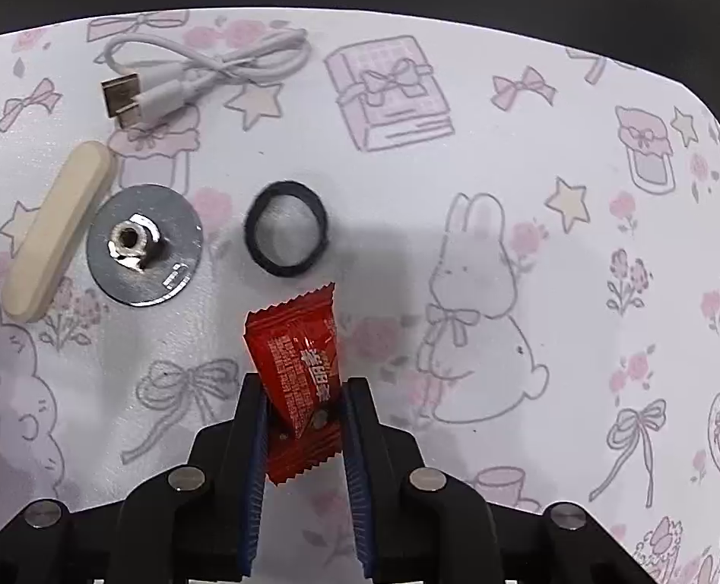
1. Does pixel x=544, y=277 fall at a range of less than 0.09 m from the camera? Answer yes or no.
No.
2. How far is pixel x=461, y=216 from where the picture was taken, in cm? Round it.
15 cm.
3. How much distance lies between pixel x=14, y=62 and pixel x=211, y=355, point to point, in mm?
143 mm.
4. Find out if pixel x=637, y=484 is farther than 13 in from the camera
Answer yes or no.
No.
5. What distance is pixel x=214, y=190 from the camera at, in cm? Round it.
14 cm.
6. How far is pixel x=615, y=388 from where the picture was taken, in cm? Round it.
15 cm.
